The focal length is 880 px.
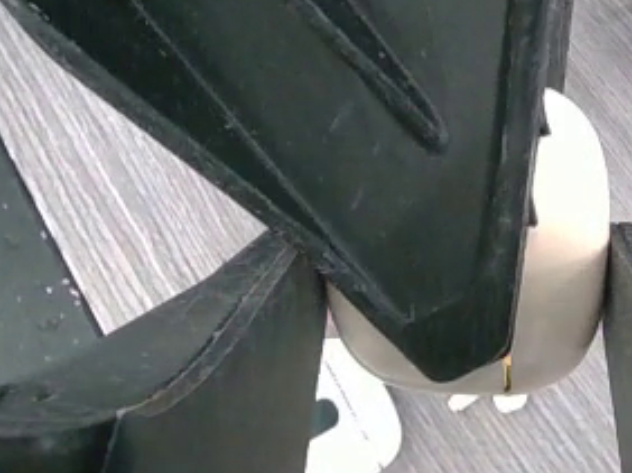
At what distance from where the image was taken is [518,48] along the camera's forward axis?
9.2cm

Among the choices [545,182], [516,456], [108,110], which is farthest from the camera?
[108,110]

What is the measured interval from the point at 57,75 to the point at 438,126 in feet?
1.09

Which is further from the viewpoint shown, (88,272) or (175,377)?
(88,272)

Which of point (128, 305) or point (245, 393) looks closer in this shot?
point (245, 393)

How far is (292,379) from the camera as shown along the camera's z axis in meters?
0.12

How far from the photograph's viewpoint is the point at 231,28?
0.10 metres

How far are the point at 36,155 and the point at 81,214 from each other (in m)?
0.03

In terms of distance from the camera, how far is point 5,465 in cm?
5.2

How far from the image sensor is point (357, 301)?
117mm

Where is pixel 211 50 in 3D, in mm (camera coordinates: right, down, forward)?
(-12, -21, 101)

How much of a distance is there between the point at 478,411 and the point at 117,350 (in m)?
0.27

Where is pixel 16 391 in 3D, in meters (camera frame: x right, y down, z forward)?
(-0.026, 0.013, 0.086)

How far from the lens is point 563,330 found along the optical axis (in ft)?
0.42

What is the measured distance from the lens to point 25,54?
406 millimetres

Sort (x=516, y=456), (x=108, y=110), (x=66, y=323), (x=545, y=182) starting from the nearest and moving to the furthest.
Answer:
1. (x=545, y=182)
2. (x=516, y=456)
3. (x=66, y=323)
4. (x=108, y=110)

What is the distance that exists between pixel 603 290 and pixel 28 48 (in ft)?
1.10

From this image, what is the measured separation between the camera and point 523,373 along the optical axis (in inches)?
5.21

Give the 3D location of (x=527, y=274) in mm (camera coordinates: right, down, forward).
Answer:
(30, 6, 124)

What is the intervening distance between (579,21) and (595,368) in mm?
164

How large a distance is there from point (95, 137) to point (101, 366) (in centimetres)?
31.4

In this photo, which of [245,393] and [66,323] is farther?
[66,323]

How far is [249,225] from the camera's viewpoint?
377 mm
